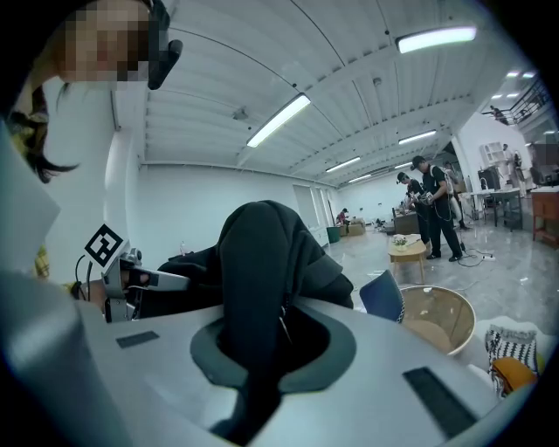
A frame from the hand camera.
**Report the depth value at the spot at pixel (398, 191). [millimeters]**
4142mm

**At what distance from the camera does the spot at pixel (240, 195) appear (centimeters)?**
282.0cm

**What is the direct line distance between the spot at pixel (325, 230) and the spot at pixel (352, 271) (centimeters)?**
234.1cm

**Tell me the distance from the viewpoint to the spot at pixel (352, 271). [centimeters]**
212.8cm

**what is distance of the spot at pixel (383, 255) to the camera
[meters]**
2.266m

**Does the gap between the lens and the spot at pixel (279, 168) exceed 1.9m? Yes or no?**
yes

